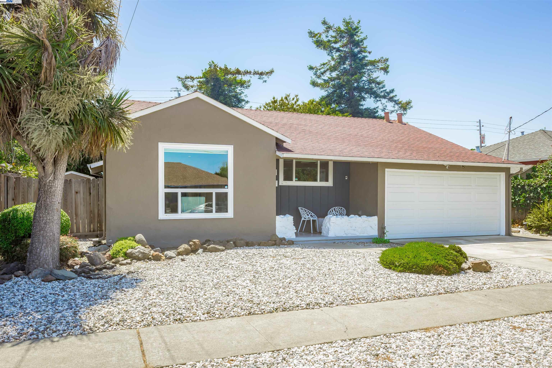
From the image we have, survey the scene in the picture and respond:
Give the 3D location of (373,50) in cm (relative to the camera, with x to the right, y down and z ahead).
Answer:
(854, -1170, 3400)

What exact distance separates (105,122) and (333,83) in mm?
29436

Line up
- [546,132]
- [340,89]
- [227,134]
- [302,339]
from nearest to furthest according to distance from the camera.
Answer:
[302,339], [227,134], [546,132], [340,89]

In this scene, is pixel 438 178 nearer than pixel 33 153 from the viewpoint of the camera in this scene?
No

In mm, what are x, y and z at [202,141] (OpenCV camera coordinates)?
(-1824, -1045, 9625)

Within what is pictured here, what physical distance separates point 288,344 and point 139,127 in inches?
275

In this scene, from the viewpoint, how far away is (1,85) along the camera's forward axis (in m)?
5.46

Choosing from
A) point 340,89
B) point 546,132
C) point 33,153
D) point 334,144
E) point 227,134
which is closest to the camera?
point 33,153

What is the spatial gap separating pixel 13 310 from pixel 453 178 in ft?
40.4

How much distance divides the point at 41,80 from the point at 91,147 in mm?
1288

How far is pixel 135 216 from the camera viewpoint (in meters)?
9.08

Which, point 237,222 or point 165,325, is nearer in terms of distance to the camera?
point 165,325

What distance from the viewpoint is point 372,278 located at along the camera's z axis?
638cm

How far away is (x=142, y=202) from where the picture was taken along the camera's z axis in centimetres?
912

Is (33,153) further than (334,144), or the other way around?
(334,144)

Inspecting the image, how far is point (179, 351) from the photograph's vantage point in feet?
11.5

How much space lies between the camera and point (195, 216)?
9.58m

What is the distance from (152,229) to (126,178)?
4.41 feet

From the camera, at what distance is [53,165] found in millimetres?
6355

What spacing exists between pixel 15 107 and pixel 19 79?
0.60 m

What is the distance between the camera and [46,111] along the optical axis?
19.4 ft

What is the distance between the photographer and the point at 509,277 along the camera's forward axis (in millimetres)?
6773

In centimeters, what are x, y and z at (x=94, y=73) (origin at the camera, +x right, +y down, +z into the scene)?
(-301, -184, 645)
